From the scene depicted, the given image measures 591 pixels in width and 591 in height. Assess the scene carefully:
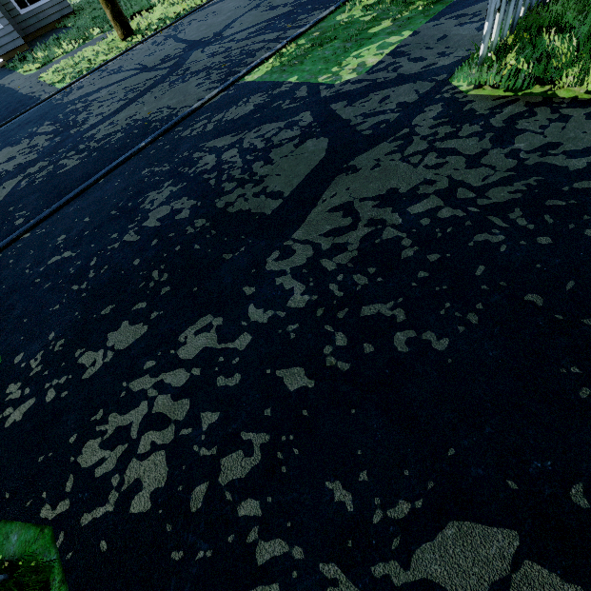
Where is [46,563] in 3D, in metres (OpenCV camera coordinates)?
(-1.52, 1.64, 1.89)

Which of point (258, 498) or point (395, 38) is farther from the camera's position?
point (395, 38)

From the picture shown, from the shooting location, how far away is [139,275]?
321 centimetres

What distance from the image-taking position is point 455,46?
415cm

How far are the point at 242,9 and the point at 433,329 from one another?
37.5ft

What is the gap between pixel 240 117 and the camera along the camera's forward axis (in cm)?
477

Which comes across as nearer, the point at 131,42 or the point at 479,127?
the point at 479,127

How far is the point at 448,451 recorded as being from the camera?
5.21ft

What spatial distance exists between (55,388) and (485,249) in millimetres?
3667

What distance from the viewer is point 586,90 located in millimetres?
2867

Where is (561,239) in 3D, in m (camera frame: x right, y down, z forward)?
(1.82, -0.38, 2.07)

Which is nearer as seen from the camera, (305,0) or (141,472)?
(141,472)

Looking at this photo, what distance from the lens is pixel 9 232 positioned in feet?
16.0

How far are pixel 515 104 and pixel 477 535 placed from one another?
3733mm

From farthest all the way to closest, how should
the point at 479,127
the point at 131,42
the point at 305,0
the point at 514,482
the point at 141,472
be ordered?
the point at 131,42 → the point at 305,0 → the point at 479,127 → the point at 141,472 → the point at 514,482

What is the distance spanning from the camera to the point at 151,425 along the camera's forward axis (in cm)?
220

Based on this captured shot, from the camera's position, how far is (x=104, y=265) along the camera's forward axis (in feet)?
11.5

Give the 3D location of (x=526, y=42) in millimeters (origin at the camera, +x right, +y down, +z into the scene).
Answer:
(2432, -2662, 3159)

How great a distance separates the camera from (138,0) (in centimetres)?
1277

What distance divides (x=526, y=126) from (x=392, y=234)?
1.74 meters

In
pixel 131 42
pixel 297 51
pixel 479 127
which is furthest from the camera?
pixel 131 42

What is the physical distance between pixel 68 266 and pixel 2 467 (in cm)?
219

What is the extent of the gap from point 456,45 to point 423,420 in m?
5.05
